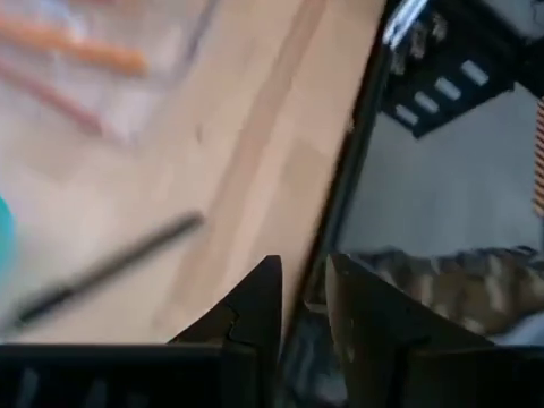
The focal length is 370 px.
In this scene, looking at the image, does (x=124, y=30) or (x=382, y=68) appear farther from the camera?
(x=382, y=68)

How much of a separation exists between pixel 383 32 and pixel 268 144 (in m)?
0.254

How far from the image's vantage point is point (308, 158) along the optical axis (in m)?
0.359

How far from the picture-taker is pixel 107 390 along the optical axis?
0.035 metres

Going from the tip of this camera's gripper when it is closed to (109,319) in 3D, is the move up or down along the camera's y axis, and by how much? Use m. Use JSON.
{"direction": "down", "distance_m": 0.057}

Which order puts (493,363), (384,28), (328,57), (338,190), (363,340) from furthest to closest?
(384,28) > (328,57) > (338,190) > (363,340) > (493,363)

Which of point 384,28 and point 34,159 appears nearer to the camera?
point 34,159

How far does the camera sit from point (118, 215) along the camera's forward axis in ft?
0.865

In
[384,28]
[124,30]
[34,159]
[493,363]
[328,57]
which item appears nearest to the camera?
[493,363]

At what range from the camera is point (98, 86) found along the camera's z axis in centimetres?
28.4

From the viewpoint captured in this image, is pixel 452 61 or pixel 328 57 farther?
pixel 452 61

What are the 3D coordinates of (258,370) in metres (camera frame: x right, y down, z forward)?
(-0.002, 0.025, 0.056)

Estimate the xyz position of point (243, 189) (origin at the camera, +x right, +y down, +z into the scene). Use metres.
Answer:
(-0.025, -0.012, 0.316)

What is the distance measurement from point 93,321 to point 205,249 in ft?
0.302

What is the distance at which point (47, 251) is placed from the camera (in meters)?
0.237

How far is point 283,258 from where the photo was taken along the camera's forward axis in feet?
1.035

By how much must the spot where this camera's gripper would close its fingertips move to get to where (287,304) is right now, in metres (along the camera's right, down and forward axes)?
(0.005, 0.063, 0.195)

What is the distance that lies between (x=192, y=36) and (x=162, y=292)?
9.11 inches

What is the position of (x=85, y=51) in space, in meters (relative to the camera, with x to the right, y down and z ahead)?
(-0.149, -0.122, 0.287)

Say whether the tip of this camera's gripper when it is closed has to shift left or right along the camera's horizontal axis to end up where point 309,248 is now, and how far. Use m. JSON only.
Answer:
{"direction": "right", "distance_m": 0.027}

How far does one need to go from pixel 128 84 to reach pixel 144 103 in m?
0.020

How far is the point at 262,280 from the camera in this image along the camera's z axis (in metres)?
0.084

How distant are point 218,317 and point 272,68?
0.342 meters

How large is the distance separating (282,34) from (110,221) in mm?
266

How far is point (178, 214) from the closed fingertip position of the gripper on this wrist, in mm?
192

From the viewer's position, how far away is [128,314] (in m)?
0.248

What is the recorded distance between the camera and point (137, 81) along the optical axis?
30.0 cm
